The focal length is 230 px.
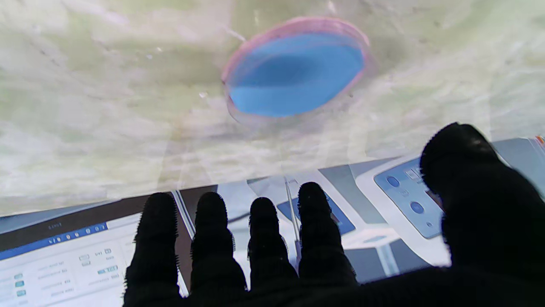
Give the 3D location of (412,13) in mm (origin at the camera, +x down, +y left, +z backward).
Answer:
(-68, -69, -111)

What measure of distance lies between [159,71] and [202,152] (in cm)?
12.6

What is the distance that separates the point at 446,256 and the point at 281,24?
566mm

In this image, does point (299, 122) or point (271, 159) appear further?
point (271, 159)

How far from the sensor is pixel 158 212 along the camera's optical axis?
110 millimetres

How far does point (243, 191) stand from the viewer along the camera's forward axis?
18.47 inches

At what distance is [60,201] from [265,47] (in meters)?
0.358

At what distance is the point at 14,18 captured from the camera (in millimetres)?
77

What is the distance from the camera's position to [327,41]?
0.117 meters

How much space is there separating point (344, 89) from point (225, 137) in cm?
10.6

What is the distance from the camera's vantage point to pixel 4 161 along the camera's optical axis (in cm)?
17.0

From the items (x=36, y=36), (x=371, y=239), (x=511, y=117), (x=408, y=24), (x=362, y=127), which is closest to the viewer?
(x=36, y=36)

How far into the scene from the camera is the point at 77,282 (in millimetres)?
383

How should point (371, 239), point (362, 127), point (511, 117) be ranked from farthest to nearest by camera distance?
point (371, 239) → point (511, 117) → point (362, 127)

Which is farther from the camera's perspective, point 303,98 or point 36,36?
point 303,98

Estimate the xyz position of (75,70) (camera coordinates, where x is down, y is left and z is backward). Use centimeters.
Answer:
(-3.8, 8.9, -10.4)

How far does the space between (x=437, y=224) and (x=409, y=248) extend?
0.092 m

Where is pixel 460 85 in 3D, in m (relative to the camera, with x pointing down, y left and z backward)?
(-0.060, -0.167, -0.203)

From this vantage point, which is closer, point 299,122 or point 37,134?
point 37,134

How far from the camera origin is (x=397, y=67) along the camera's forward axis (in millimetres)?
154

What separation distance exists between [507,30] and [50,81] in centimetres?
25.3

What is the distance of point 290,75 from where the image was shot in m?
0.138

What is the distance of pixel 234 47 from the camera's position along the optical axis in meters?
0.110
